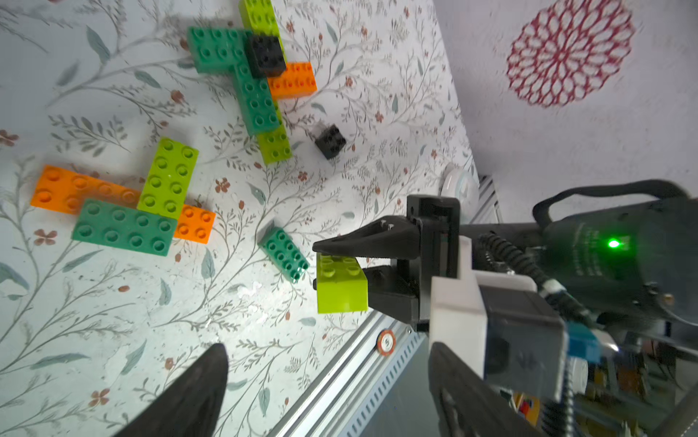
### the orange brick located at [294, 84] or the lime green lego brick located at [163, 195] nearer to camera
the lime green lego brick

